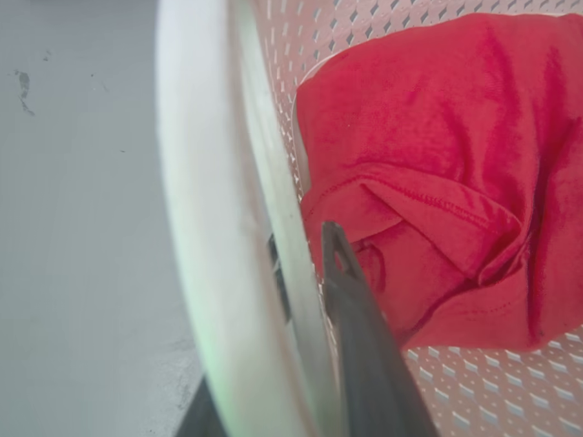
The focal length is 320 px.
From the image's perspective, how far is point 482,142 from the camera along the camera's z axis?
0.17 meters

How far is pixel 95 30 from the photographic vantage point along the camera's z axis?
281mm

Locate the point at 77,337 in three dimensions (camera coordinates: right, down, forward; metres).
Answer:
(-0.181, 0.102, 0.280)

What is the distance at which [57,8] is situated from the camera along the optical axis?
28.2 cm

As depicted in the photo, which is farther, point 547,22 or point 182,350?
point 182,350

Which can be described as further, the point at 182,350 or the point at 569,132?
the point at 182,350

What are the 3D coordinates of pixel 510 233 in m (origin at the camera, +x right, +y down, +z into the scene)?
(0.120, 0.009, 0.163)

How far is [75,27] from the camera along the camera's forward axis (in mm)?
282

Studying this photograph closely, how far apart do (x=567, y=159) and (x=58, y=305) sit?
387 millimetres

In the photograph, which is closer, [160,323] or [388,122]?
[388,122]

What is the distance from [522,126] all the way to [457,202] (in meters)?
0.06

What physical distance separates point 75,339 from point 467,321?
0.30 metres

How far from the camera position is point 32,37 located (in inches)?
11.17

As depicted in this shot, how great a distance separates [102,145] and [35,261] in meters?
0.12

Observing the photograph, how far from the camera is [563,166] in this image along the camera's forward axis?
0.16 metres

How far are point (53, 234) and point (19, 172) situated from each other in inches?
2.50

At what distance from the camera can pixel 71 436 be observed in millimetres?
265

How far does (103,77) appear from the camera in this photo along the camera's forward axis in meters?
0.28

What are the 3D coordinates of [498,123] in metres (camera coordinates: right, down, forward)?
(0.116, -0.054, 0.166)

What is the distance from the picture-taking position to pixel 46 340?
28.1cm

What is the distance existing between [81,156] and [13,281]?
0.12m
